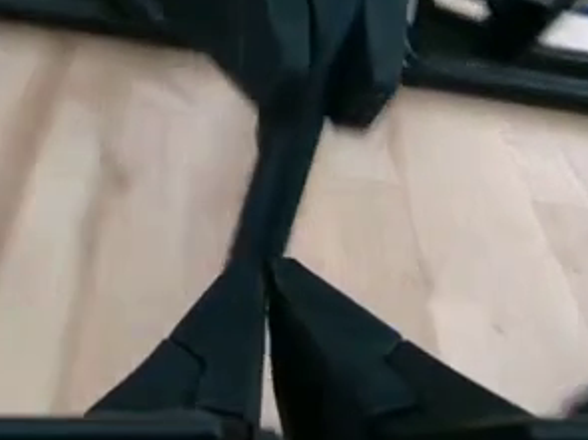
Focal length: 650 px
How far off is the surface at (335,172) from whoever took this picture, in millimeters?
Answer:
About 435 millimeters
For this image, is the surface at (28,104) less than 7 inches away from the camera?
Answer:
No
